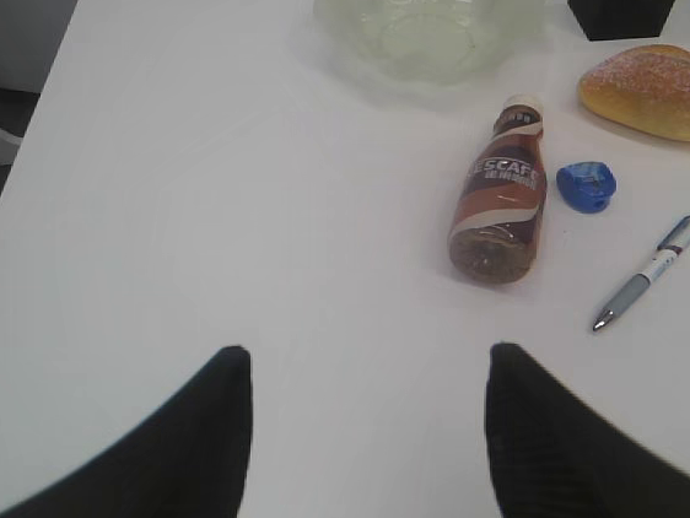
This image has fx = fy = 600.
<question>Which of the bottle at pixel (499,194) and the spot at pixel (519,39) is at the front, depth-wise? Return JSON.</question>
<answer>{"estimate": "bottle at pixel (499,194)"}</answer>
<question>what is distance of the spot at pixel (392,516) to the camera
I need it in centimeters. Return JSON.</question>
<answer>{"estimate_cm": 33.4}</answer>
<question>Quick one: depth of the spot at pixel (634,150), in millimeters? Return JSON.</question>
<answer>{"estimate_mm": 489}</answer>
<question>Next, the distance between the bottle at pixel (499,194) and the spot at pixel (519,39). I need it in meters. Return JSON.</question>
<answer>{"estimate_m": 0.202}</answer>
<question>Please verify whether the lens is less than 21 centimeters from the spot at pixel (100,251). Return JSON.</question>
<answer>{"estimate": false}</answer>
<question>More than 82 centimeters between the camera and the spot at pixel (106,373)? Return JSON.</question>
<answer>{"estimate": false}</answer>
